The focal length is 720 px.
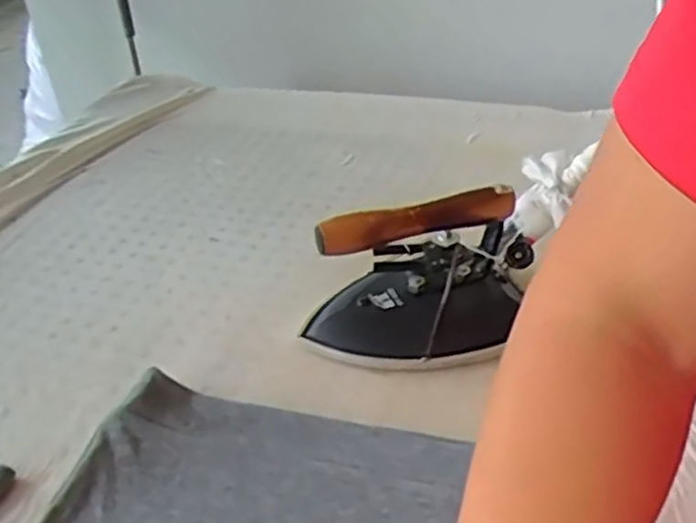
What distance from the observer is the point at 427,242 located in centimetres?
65.1

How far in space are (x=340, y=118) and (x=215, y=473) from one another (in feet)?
2.137

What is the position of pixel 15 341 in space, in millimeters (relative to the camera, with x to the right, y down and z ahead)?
(-312, 75, 674)

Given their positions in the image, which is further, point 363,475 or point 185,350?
point 185,350

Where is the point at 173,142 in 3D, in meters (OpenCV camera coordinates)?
(-0.254, -0.173, 1.040)

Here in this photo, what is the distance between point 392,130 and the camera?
3.312 ft

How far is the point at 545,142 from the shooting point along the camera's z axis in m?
0.961

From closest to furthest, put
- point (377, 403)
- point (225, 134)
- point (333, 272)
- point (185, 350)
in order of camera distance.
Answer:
point (377, 403), point (185, 350), point (333, 272), point (225, 134)

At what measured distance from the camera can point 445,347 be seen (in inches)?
23.50

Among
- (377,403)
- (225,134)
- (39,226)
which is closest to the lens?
(377,403)

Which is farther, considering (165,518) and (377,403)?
(377,403)

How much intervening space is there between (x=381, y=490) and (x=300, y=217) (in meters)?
0.402

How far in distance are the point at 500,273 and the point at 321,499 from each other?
0.274 meters

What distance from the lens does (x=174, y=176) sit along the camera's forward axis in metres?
0.949

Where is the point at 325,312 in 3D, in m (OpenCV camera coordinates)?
(-0.020, 0.045, 0.633)

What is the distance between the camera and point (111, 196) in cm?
91.8

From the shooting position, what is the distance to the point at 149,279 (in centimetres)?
74.7

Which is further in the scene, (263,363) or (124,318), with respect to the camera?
(124,318)

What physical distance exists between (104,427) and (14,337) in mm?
200

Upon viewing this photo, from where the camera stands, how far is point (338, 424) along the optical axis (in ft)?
1.785

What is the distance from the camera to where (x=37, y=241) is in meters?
0.837

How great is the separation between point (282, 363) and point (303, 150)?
15.31 inches

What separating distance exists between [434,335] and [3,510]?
35.0 cm
